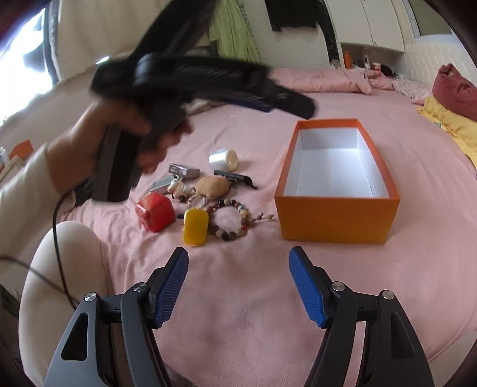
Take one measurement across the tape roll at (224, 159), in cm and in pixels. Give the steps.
Physical size: about 5.9 cm
Opposite edges: (208, 160), (238, 160)
Size in pixels = 238 - 208 = 30 px
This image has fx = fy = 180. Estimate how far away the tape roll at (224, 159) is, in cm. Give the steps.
Distance from the camera = focal length * physical size / size in pixels = 180 * 5.9 / 30 = 35.4 cm
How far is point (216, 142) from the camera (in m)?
0.521
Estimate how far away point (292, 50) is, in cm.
116.3
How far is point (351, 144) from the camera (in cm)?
31.0
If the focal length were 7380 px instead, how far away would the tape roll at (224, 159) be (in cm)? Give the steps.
Distance from the camera = focal length * physical size / size in pixels = 7380 * 5.9 / 30 = 1451.4 cm
